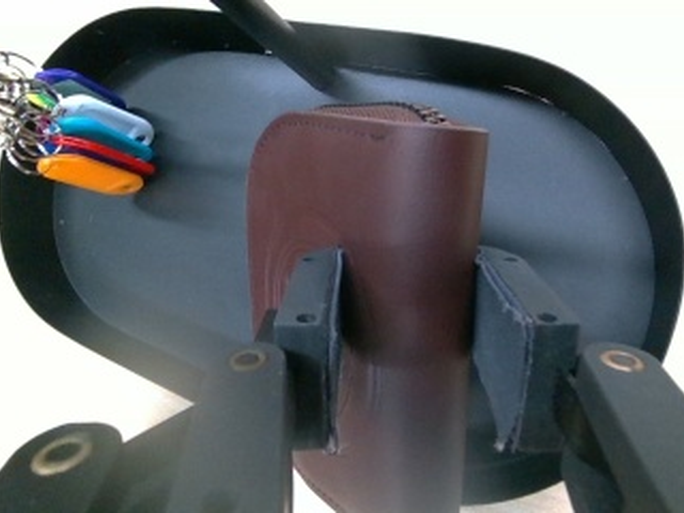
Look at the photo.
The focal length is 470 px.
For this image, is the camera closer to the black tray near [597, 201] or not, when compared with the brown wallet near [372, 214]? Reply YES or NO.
NO.

